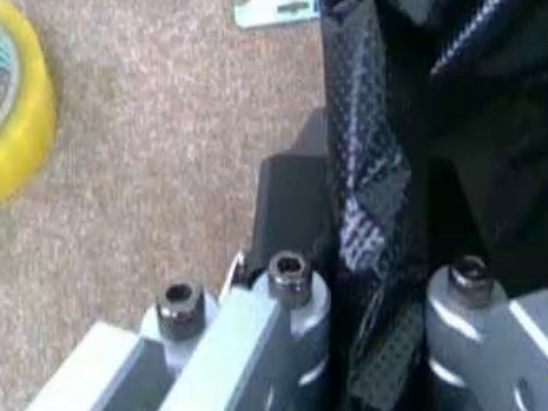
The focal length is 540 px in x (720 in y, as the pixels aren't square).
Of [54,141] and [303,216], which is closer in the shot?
[303,216]

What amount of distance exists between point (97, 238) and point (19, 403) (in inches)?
3.84

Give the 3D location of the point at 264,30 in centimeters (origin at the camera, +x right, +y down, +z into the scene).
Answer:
(-0.8, -12.0, 48.9)

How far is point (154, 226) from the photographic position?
42.6cm

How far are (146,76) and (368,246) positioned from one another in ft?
1.312

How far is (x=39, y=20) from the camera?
1.521 ft

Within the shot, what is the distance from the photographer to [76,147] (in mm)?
439

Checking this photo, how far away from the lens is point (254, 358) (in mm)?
77

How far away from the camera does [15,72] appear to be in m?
0.408

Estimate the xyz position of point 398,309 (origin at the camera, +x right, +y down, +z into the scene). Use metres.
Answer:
(0.022, 0.014, 0.095)

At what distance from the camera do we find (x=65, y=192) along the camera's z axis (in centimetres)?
42.8

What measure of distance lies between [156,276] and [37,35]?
19.2cm

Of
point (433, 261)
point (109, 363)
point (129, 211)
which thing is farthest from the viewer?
point (129, 211)

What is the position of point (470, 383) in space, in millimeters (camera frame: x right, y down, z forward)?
(32, 22, 88)

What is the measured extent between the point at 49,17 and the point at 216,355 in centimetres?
45.2

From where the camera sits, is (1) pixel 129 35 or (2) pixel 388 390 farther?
(1) pixel 129 35

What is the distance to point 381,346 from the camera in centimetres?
9.4

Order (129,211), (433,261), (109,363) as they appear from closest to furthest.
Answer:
(109,363) → (433,261) → (129,211)

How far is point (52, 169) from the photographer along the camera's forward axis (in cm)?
43.2

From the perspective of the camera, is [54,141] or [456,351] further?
[54,141]

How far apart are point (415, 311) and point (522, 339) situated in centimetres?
2.2

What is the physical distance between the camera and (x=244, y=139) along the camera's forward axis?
0.453 meters
